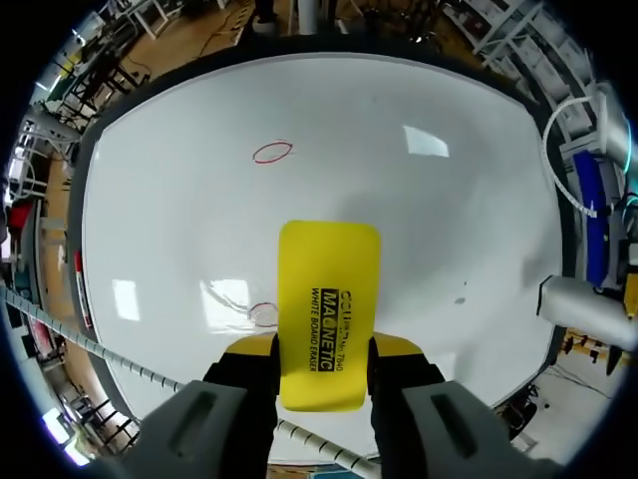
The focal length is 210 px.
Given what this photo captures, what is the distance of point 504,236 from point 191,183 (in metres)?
0.38

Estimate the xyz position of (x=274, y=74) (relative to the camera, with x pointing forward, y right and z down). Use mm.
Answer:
(190, -60, -207)

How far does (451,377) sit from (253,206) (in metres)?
0.31

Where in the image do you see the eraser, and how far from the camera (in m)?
(329, 279), 0.091 m

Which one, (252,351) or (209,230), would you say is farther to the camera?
(209,230)

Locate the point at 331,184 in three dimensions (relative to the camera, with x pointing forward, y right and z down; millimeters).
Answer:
(190, 7, -56)

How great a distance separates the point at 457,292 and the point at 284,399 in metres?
0.20

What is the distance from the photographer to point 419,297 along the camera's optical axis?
0.628 ft

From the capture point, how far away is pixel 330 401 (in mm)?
87

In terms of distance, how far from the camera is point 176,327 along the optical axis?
18.2cm

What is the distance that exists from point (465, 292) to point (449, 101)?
24.6 centimetres

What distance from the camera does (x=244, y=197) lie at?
18.7 cm

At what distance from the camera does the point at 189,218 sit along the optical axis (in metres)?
0.18

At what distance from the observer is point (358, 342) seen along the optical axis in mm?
90

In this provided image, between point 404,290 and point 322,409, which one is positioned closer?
point 322,409

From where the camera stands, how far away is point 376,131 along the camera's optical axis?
19.2 centimetres

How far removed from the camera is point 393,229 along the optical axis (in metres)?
0.19
